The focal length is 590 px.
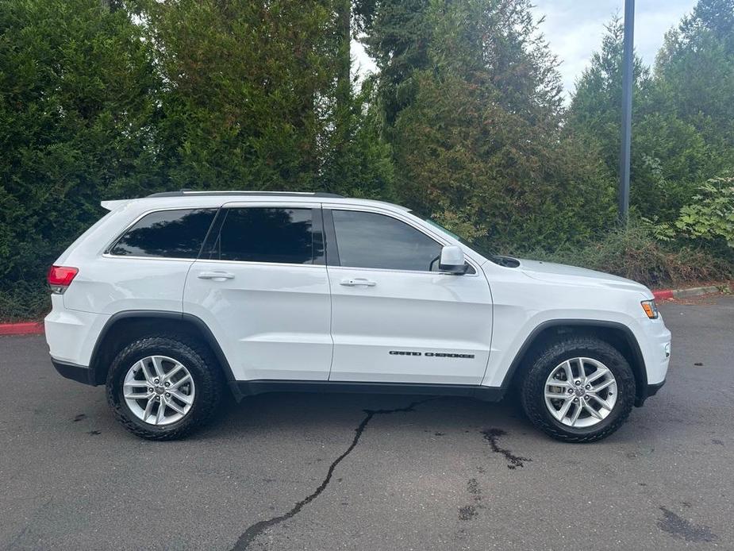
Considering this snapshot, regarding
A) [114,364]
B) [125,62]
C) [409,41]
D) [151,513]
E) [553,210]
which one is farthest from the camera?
[409,41]

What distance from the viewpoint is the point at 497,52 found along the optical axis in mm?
10641

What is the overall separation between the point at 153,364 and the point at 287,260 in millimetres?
1217

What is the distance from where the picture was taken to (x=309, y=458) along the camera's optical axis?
4055mm

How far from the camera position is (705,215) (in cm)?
1136

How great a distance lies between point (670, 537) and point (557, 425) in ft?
3.94

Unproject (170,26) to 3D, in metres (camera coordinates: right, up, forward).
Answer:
(-2.88, 3.64, 8.63)

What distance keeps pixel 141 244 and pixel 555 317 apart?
3.07 m

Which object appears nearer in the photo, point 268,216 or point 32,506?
point 32,506

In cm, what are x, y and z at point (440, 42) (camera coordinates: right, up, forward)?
(137, 431, 1091)

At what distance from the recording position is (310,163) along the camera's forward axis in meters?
9.08

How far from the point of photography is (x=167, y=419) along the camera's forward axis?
430 cm

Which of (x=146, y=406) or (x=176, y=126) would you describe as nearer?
(x=146, y=406)

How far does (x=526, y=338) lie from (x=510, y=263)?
0.74 metres

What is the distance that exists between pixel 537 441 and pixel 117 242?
3.43 metres

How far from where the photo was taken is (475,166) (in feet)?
33.8

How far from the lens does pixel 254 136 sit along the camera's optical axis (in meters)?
8.77

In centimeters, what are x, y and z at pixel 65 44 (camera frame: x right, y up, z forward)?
(-417, 320, 816)

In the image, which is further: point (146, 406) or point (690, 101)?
point (690, 101)

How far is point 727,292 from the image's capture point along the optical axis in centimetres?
1080

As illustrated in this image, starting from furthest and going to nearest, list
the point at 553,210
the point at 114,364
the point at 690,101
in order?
the point at 690,101, the point at 553,210, the point at 114,364

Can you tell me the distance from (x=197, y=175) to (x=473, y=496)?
6560 millimetres

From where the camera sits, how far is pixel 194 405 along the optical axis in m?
4.25
